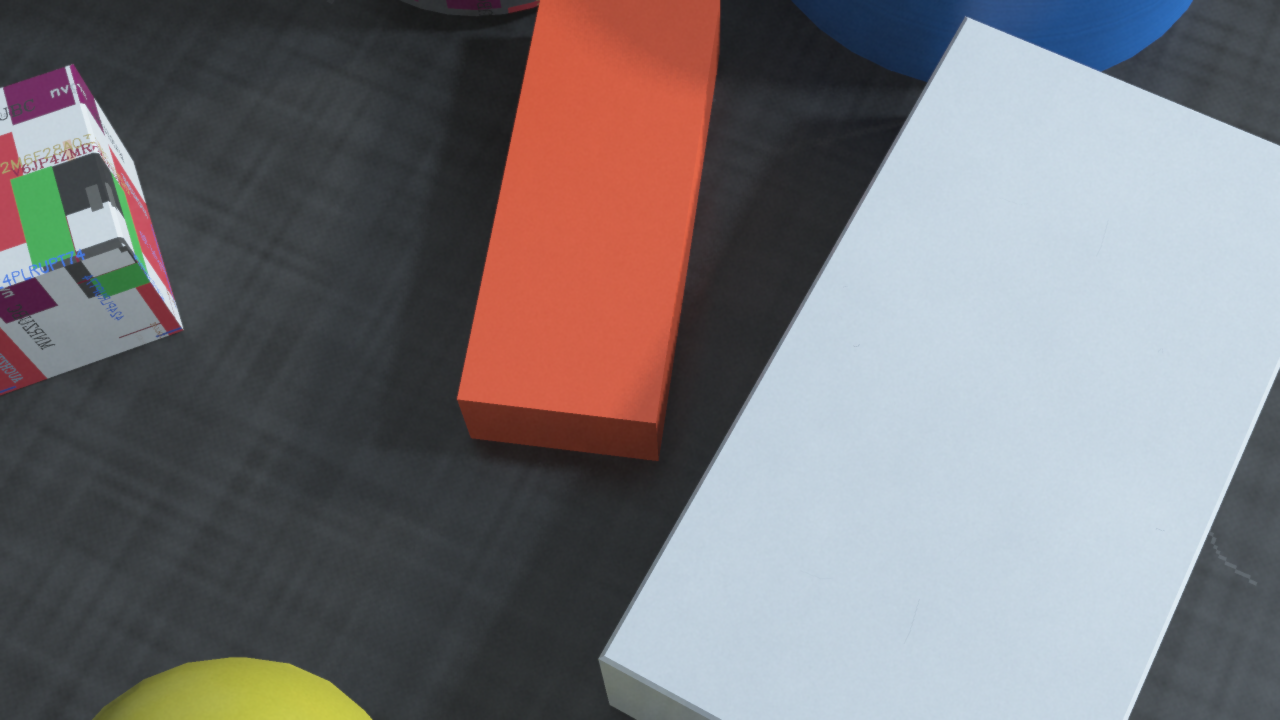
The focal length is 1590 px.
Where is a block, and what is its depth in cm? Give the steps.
Location: (594, 228)
Endpoints: (498, 204), (692, 233)
Apparent span = sqrt((692 - 498)^2 + (233 - 204)^2) = 196 px
True span: about 4.1 cm
Distance = focal length * true span / apparent span = 1590 * 4.1 / 196 = 33.3 cm
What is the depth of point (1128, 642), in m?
0.272
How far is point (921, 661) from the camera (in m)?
0.271
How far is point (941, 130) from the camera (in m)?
0.315
